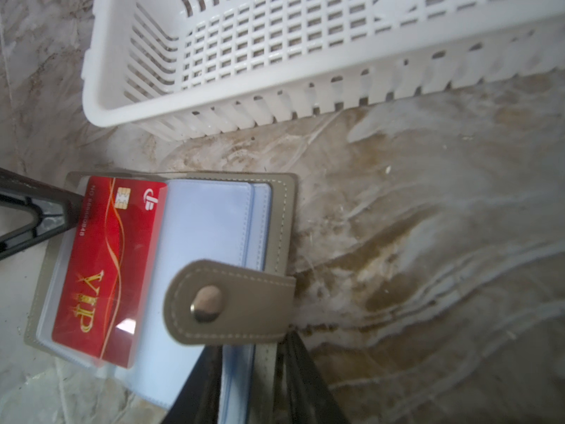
(1) Is the gripper's aim off the red VIP card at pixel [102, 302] by no more than 4 cm? (Y/N)
Solution: N.
(2) How far must you still advance to be level with the red VIP card, in cm? No need to be exact. Tell me briefly.
Solution: Around 3 cm forward.
